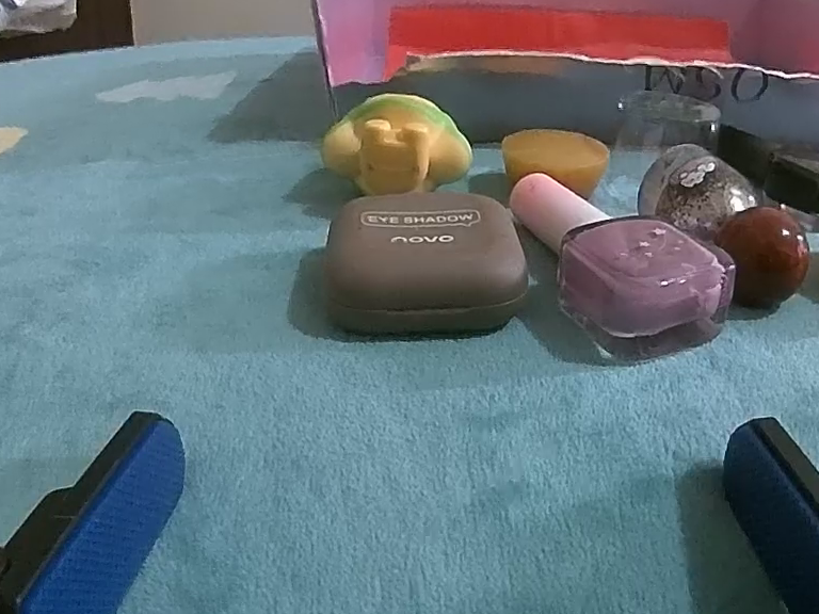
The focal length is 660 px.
If tape were laid horizontally from the left edge of the picture, which would it reach only using more tape, the yellow-green toy or the purple nail-polish bottle @ 643,280? -> the purple nail-polish bottle
A tool is carried from the purple nail-polish bottle @ 643,280 straight over to the yellow-green toy. Does it head right or left in the picture? -> left
Which side edge, right or left, could the glittery egg @ 696,195 reach only after the longer sideways trip? -> left
